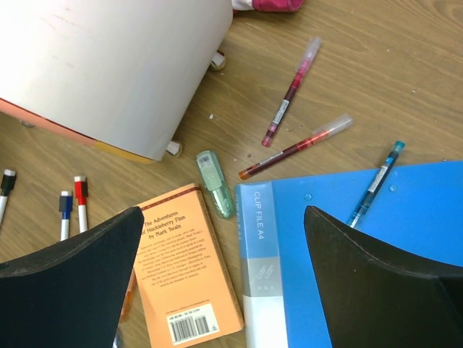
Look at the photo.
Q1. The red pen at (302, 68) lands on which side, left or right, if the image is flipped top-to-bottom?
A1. Right

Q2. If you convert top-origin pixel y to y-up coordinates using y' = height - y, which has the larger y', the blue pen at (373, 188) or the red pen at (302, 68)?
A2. The red pen

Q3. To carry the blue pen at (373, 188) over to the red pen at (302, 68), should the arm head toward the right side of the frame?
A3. No

